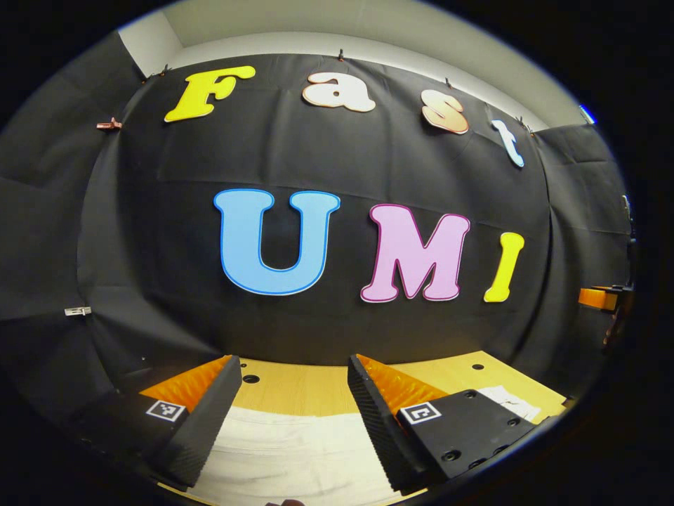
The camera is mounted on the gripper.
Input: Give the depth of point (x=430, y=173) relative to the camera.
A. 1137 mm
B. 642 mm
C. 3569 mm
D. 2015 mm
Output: B
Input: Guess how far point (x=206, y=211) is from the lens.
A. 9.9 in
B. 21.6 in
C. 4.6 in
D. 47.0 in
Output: B
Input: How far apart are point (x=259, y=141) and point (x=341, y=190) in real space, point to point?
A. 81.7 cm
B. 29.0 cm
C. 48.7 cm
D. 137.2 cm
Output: B
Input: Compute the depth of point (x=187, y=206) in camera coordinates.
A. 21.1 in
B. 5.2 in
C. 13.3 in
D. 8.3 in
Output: A
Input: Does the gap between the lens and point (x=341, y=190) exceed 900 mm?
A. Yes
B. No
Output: B
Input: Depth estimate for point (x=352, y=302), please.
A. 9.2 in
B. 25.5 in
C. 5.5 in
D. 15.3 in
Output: B
